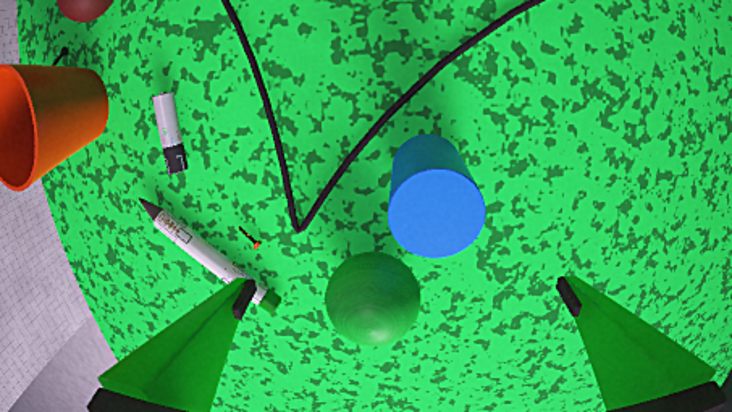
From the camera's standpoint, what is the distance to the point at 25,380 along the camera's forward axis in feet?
1.32

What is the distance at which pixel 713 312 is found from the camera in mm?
231

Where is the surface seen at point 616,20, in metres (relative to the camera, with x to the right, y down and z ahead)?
(0.144, -0.110, 0.162)

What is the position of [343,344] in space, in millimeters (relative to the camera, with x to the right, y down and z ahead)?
(-18, 105, 268)

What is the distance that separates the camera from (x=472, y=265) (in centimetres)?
23.2

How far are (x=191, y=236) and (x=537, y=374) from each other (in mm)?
291

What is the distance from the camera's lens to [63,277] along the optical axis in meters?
0.55

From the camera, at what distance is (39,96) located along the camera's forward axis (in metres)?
0.14

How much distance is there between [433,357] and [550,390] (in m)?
0.12

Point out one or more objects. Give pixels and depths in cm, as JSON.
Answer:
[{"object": "marker", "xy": [207, 254], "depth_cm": 23.4}, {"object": "cylinder", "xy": [433, 199], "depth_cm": 14.5}, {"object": "ball", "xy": [372, 299], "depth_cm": 18.7}, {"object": "cup", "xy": [57, 118], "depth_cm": 15.8}, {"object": "battery", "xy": [170, 133], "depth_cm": 20.3}]

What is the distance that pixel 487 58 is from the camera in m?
0.18

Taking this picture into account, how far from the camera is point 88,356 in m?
1.56

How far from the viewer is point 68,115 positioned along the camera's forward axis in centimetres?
16.9

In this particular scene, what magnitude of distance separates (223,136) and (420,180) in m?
0.14

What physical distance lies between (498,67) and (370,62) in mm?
70
